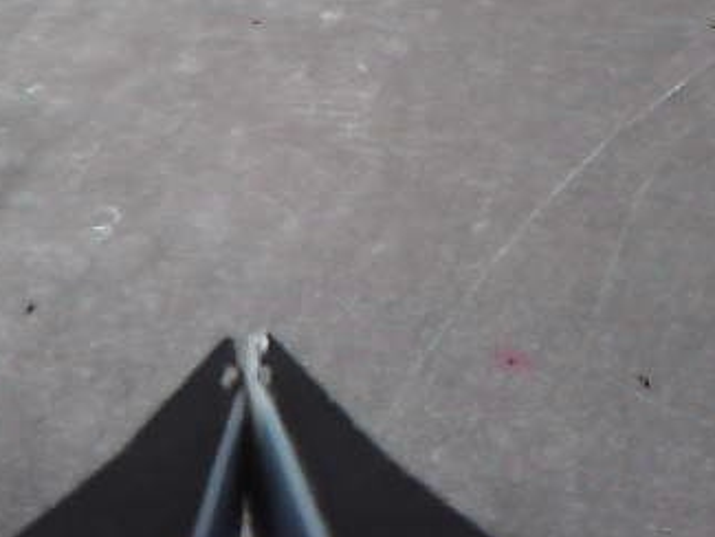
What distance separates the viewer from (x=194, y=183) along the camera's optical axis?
391mm

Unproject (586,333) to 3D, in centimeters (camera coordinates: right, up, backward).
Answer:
(7.0, -1.9, -32.0)

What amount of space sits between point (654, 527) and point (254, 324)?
0.428 feet

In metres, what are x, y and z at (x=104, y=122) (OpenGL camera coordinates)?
(-0.113, 0.065, -0.433)

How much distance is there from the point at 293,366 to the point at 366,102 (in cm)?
32.9

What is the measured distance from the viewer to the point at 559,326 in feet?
1.06

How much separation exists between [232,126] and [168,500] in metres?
0.35

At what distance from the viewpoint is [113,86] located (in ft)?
1.50

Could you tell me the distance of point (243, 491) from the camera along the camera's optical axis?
118 millimetres

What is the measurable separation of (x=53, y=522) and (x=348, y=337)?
0.24m

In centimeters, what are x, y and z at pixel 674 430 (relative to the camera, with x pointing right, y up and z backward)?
(8.6, -4.3, -29.0)

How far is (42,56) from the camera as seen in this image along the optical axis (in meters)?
0.49

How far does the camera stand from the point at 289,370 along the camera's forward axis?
0.389 feet

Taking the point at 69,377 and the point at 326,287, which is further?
the point at 326,287

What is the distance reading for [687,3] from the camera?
0.51 meters

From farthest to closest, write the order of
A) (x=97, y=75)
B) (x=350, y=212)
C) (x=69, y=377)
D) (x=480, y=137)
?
1. (x=97, y=75)
2. (x=480, y=137)
3. (x=350, y=212)
4. (x=69, y=377)

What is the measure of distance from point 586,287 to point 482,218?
0.05 m

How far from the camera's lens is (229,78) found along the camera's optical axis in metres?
0.46

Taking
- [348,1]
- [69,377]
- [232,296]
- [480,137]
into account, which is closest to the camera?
[69,377]

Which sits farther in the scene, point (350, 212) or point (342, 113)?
point (342, 113)

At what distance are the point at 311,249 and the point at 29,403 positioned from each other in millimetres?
112

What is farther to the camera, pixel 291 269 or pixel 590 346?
pixel 291 269

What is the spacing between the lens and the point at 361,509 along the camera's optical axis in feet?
0.29
